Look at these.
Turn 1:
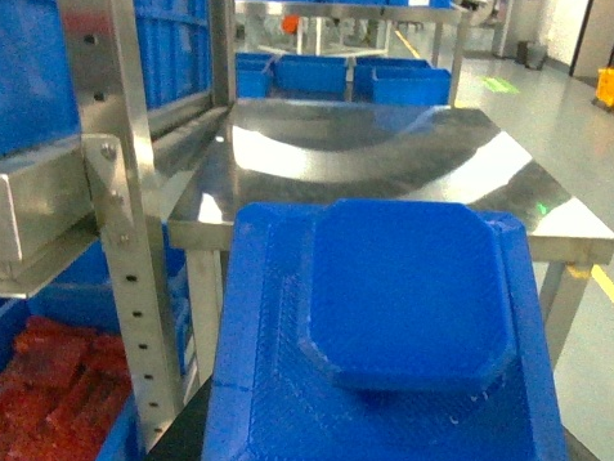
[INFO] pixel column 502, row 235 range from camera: 7.1 centimeters.
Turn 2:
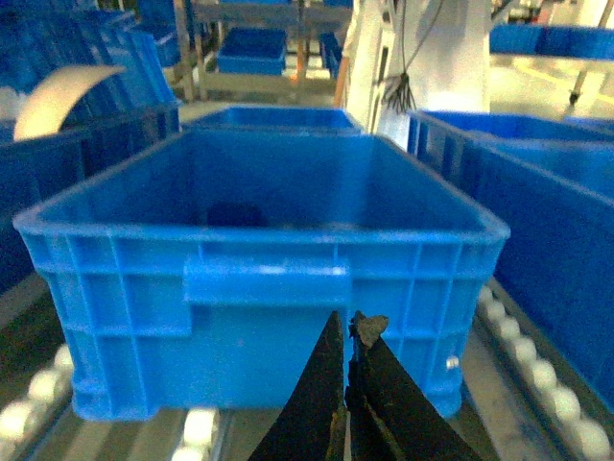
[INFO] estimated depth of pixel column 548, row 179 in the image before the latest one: 78.9 centimeters.
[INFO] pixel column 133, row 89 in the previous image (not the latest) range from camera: 50.3 centimeters.
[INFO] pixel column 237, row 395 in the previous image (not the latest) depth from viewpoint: 6.3 centimeters.
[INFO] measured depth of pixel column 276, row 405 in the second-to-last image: 6.2 centimeters.
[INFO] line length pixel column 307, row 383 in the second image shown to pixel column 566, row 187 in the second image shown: 41.8 centimeters.
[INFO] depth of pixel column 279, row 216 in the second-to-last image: 7.6 centimeters.
